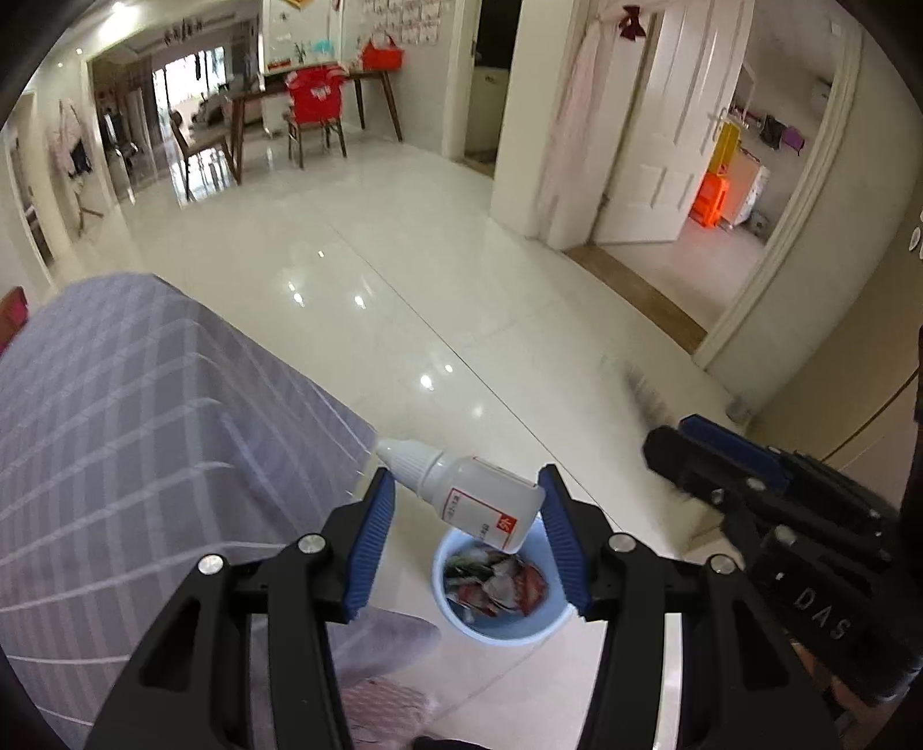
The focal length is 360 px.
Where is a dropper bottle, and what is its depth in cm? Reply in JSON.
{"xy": [473, 499], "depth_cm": 11.3}
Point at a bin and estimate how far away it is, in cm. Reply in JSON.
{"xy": [496, 623], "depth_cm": 57.2}
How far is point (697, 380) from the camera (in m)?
1.15
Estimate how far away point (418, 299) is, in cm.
122.9
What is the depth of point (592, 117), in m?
1.00
